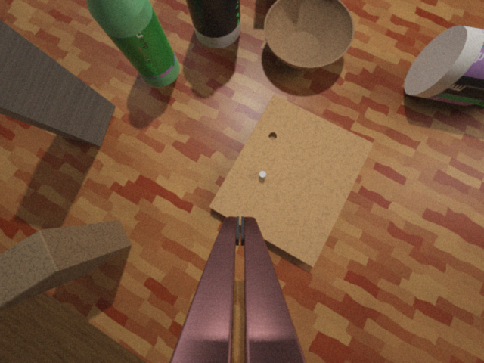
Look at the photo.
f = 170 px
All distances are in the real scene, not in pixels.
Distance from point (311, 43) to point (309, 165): 17.3 cm
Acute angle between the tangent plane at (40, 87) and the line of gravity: 0 deg
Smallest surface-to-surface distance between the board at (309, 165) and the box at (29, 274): 10.5 cm
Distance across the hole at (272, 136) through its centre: 1.0 cm
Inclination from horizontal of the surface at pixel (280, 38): 33 deg
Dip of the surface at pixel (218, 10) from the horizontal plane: 90 deg
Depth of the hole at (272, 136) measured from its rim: 0.5 cm
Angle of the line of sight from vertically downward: 8 deg
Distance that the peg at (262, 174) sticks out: 0.8 cm
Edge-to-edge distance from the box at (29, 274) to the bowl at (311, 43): 27.3 cm
